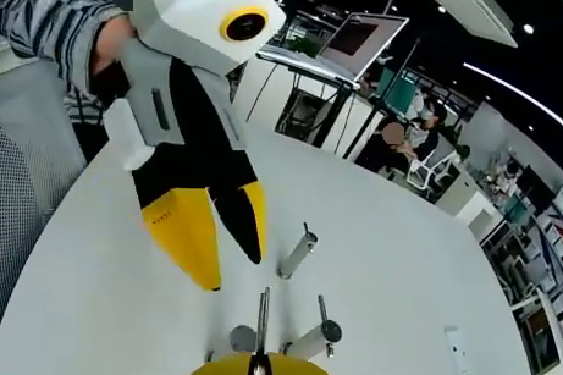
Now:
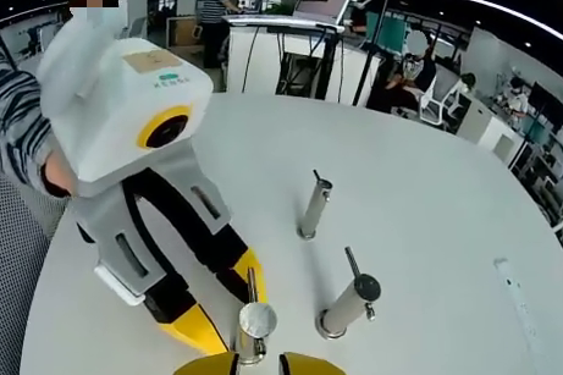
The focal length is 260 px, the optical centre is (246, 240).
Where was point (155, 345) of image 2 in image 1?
[136, 345]
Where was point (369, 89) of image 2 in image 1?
[364, 143]
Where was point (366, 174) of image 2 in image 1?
[346, 230]
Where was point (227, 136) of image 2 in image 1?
hidden
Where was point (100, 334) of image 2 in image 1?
[84, 324]
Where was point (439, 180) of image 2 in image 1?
[411, 246]
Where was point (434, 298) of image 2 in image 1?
[385, 350]
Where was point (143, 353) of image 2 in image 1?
[123, 351]
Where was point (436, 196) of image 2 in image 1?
[405, 261]
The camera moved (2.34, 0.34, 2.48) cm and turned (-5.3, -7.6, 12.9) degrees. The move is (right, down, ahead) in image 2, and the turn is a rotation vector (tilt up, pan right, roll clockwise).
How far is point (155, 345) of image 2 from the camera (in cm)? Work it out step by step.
Match in image 1: (136, 345)
Lens distortion: too large to triangulate
Depth by eye ≈ 17.2 cm
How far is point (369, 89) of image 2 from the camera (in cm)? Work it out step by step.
Match in image 1: (364, 143)
Lens distortion: too large to triangulate
Depth by eye ≈ 165.8 cm
